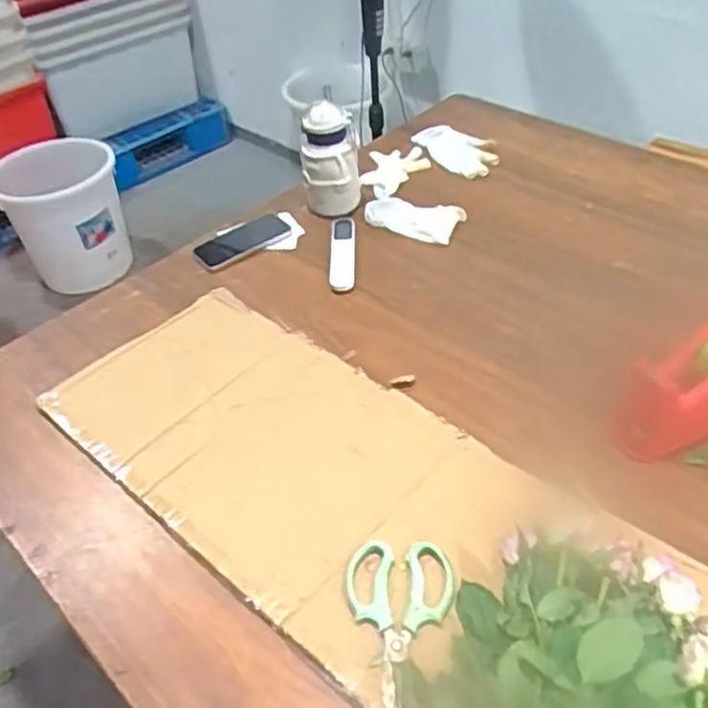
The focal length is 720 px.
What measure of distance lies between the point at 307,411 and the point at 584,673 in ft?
1.436

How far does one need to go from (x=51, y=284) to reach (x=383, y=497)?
6.809 feet

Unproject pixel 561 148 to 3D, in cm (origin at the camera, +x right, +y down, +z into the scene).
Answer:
(46.3, -45.9, 161.2)

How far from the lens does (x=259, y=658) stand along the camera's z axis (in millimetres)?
660

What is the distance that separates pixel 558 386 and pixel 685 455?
0.571 feet

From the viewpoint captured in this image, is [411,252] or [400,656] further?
[411,252]

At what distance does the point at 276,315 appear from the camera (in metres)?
1.085

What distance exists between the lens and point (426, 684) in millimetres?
621

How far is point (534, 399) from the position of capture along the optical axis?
918 mm

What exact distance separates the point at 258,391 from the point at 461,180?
2.562 feet

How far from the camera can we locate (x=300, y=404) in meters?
0.904

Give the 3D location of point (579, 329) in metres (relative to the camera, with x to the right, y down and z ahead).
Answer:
(0.311, -0.034, 0.996)

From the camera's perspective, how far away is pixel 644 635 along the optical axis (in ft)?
1.976

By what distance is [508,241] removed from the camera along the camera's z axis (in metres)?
1.260

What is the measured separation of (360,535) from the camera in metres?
0.747

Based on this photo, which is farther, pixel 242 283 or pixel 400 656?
pixel 242 283

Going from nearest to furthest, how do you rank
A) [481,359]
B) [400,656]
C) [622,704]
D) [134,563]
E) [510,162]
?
[622,704] → [400,656] → [134,563] → [481,359] → [510,162]

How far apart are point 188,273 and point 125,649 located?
2.025 feet

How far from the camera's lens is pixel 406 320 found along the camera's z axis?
1.040 m

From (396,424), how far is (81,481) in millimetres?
379

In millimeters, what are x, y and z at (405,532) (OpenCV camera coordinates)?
(53, 185, 747)

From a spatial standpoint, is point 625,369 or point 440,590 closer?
point 440,590

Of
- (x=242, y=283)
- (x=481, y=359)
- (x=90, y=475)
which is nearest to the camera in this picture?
(x=90, y=475)
